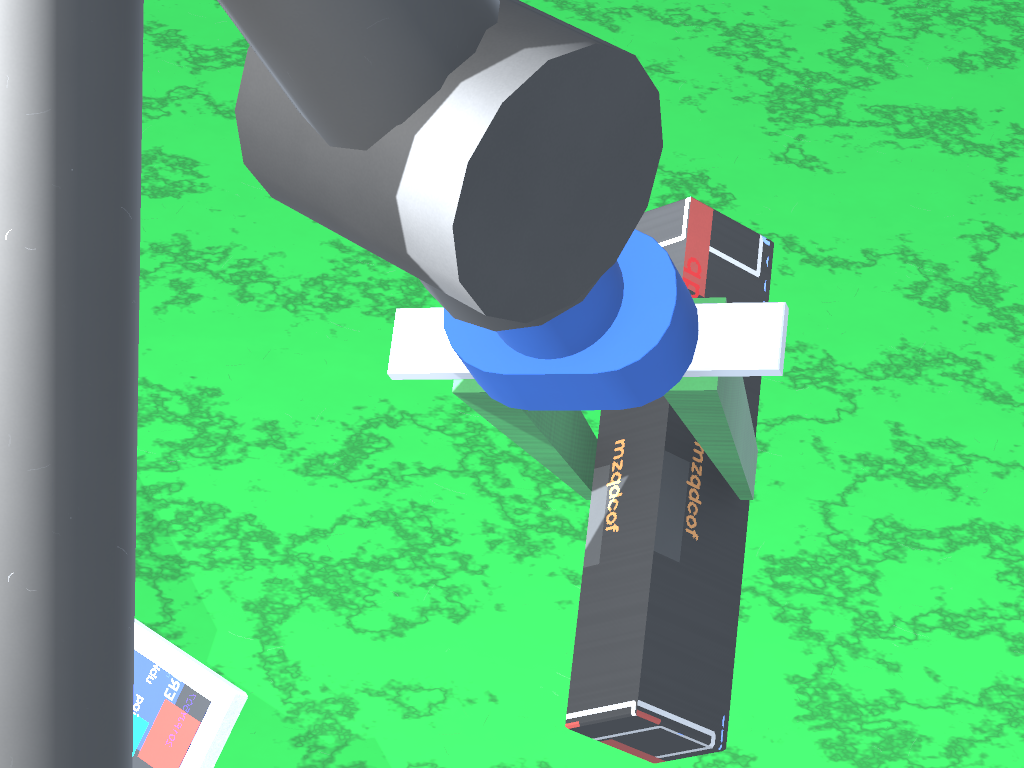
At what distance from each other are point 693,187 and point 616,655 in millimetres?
2635

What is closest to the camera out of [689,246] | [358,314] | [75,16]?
[75,16]

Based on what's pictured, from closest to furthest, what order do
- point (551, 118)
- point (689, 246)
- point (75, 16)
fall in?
1. point (75, 16)
2. point (551, 118)
3. point (689, 246)

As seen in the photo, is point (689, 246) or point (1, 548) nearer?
point (1, 548)

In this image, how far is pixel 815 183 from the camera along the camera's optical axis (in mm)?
3851

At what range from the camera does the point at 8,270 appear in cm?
94.7

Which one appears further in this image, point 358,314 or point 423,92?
point 358,314

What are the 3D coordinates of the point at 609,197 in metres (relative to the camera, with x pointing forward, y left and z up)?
(1.012, -0.028, 0.053)

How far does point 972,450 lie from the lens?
11.056 feet

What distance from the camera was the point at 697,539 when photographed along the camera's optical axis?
1228mm

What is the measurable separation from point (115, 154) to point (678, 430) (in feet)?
1.112

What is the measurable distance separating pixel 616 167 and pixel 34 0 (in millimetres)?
185

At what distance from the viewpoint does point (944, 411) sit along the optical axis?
343.2cm

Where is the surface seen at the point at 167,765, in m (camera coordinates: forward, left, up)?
(1.408, 0.136, -0.151)

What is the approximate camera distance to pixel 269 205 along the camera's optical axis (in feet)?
12.147

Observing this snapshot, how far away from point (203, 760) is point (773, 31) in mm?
2892

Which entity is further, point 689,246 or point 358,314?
point 358,314

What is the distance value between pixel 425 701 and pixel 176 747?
1.532 metres

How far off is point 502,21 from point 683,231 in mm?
282

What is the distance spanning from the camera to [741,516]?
4.088 feet

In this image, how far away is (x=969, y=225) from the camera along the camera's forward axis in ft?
12.438

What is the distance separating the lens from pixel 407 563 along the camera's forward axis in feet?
10.227

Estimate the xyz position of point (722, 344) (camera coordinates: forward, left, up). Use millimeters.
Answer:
(1132, -67, 13)
